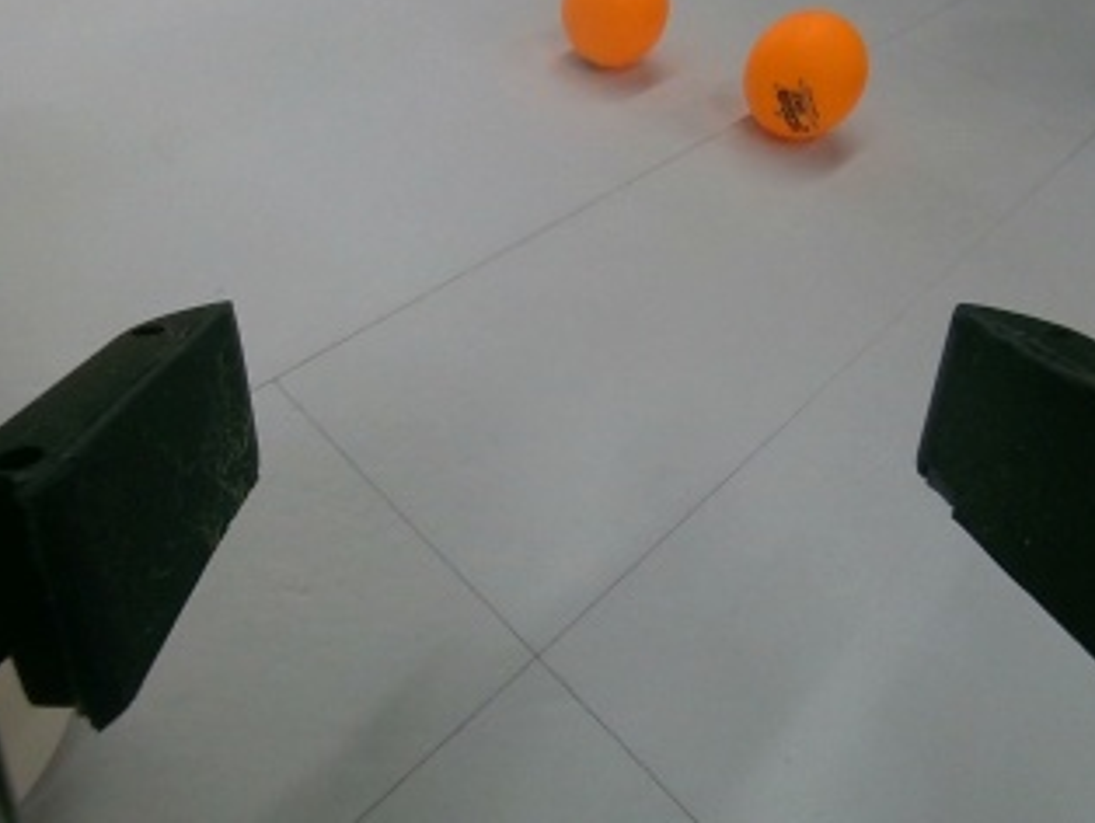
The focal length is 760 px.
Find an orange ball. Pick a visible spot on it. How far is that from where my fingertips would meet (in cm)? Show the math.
Where the fingertips would meet: at (573, 372), depth ≈ 10.8 cm
Orange ball: at (803, 81), depth ≈ 24.1 cm
Ahead = object depth - fingertip depth = 24.1 - 10.8 = 13.3 cm
Right of the fingertips ≈ 8.0 cm
Down from the fingertips ≈ -9.9 cm
Straight-line distance = √(ahead² + right² + down²) = √(13.3² + 8.0² + (-9.9)²) = 18.4 cm
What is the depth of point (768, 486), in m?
0.17
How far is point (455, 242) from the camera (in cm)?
21.8
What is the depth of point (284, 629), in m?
0.14
